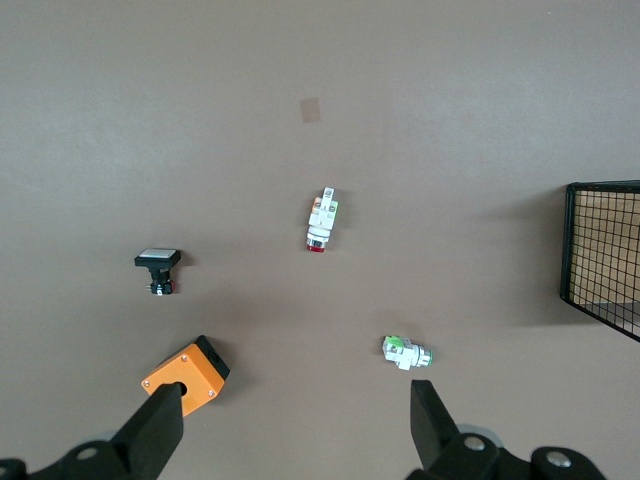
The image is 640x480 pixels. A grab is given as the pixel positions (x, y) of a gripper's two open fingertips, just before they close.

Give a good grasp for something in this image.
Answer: [[304, 213], [340, 223]]

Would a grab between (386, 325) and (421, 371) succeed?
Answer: Yes

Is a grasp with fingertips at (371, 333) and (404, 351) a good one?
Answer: No

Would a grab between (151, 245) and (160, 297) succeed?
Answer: Yes

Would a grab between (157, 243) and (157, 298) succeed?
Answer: Yes

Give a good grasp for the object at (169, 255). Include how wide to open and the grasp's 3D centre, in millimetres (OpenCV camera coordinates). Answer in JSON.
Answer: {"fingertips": [[129, 265], [193, 269]], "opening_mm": 89, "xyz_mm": [-220, 32, 526]}

